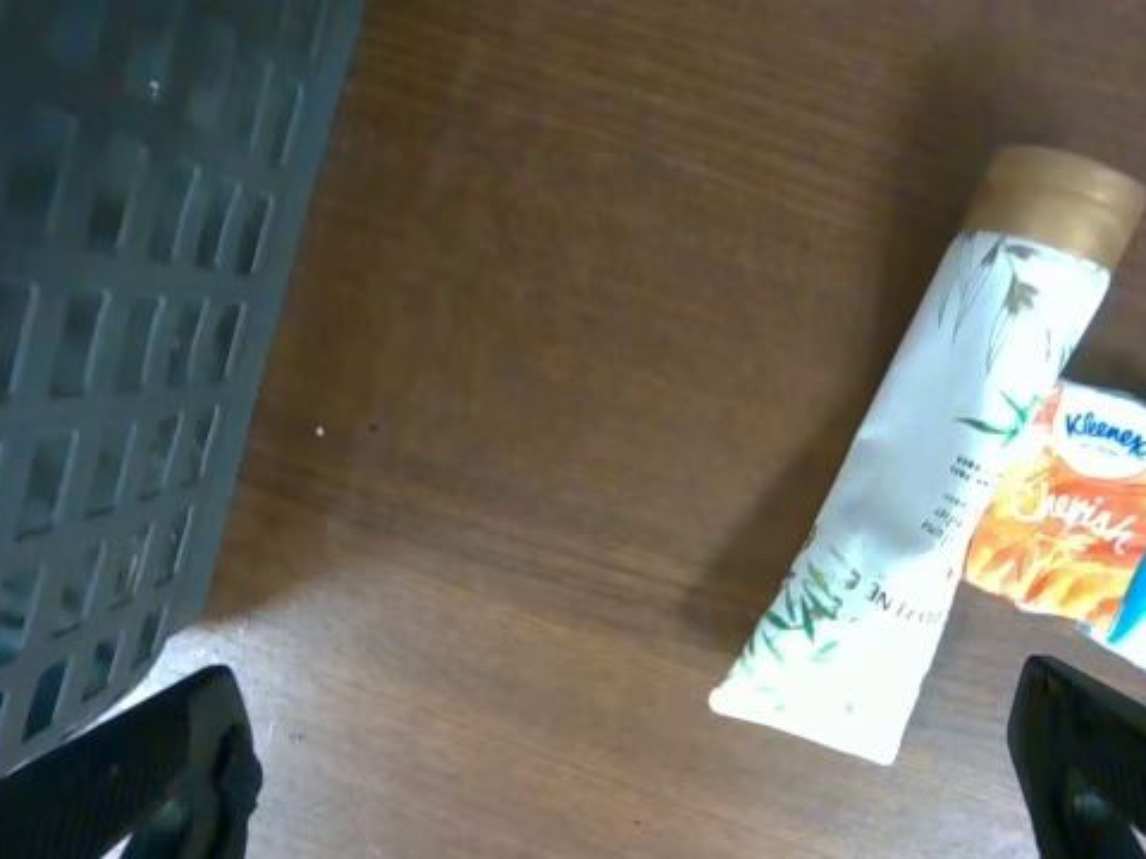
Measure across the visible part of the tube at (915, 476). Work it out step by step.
Actual size ~ 20.8 cm
Endpoints: (798, 735), (1062, 153)
Apparent size = sqrt((1062 - 798)**2 + (735 - 153)**2) = 639 px
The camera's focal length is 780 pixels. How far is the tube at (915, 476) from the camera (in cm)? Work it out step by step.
Depth = focal length * actual size / apparent size = 780 * 20.8 / 639 = 25.4 cm
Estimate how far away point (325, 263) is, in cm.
30.2
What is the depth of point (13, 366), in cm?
17.0
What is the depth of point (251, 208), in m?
0.253
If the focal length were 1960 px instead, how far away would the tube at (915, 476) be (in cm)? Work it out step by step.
Depth = focal length * actual size / apparent size = 1960 * 20.8 / 639 = 63.8 cm
